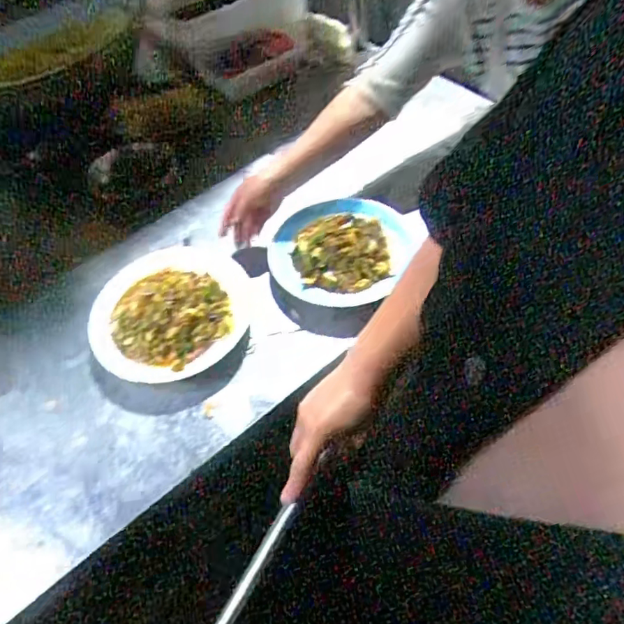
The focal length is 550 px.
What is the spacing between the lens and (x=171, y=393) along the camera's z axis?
0.812 metres

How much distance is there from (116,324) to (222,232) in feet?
0.781

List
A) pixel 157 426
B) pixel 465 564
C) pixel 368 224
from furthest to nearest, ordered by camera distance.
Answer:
pixel 368 224, pixel 157 426, pixel 465 564

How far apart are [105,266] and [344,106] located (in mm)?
503

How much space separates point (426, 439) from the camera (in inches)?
23.04

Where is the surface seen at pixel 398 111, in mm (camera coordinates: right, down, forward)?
(159, -366, 1005)

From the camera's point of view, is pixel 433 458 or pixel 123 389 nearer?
pixel 433 458

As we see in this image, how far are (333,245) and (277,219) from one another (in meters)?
0.133

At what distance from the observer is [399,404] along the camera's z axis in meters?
0.588

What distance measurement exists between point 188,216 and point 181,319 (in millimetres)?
276

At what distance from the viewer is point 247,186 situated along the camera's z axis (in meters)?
0.908

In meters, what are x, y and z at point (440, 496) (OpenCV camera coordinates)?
(0.136, 0.196, 0.584)

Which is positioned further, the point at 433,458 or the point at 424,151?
the point at 424,151

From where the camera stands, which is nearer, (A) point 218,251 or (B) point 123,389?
(B) point 123,389

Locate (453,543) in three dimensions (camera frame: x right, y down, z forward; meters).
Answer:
(0.147, 0.240, 0.572)

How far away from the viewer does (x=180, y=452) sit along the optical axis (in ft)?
2.535

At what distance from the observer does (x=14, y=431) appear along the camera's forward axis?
82.0 centimetres

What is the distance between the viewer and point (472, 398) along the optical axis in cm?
56.2

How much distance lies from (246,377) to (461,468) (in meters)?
0.366

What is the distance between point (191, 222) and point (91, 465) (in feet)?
1.530

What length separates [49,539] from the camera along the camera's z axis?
2.392 feet

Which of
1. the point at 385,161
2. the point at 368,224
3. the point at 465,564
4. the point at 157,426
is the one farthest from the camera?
the point at 385,161

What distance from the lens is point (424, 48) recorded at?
0.949 metres
